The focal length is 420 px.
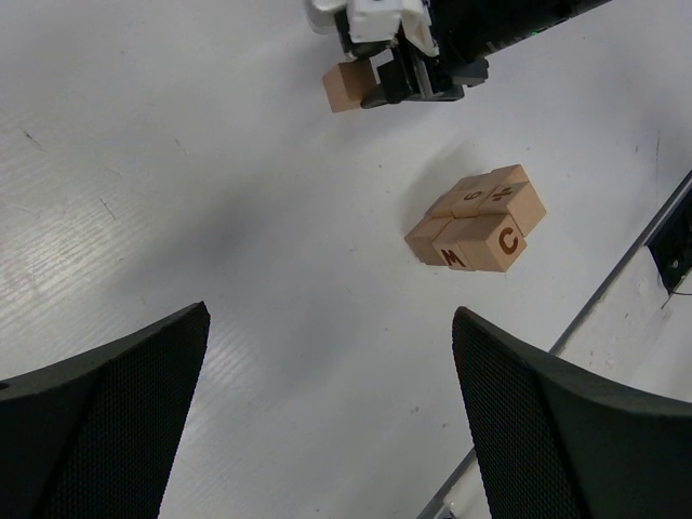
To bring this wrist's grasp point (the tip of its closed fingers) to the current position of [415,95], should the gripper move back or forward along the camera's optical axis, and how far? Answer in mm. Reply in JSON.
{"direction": "forward", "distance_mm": 77}

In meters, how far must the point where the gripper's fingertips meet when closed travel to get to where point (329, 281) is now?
0.20

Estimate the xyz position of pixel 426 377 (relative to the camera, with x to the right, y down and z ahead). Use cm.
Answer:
(7.7, 10.8, 39.4)

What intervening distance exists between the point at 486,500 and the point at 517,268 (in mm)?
238

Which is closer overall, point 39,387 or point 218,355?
point 39,387

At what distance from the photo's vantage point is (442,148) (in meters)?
0.40

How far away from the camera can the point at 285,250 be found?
0.33 metres

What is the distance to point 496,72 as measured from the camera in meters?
0.42

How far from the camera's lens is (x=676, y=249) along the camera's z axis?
1.811ft

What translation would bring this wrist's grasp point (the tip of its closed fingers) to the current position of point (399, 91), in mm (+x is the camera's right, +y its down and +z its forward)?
(36, -110, 78)

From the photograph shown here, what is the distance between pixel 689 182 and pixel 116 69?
0.70 metres

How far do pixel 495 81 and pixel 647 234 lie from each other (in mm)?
306

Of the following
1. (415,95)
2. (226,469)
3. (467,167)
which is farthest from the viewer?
(467,167)

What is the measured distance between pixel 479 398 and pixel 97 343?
0.26 metres

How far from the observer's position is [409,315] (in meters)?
0.38

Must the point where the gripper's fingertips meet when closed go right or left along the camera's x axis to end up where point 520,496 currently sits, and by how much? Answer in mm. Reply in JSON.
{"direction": "right", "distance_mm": 43}

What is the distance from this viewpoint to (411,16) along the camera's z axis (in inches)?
7.94

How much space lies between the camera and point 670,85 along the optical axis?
55.5 cm

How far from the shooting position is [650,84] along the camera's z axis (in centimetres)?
53.4

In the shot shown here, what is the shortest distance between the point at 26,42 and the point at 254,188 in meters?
0.16

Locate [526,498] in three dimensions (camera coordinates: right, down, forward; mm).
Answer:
(37, 49, 86)

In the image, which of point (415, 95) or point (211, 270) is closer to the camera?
point (415, 95)

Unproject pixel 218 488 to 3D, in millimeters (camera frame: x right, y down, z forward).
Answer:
(-94, 169, 314)

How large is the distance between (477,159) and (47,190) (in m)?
0.36

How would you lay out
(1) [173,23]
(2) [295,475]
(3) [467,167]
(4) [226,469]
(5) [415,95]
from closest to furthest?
1. (5) [415,95]
2. (1) [173,23]
3. (4) [226,469]
4. (2) [295,475]
5. (3) [467,167]

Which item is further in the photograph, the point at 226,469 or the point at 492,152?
the point at 492,152

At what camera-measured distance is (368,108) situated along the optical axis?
329 millimetres
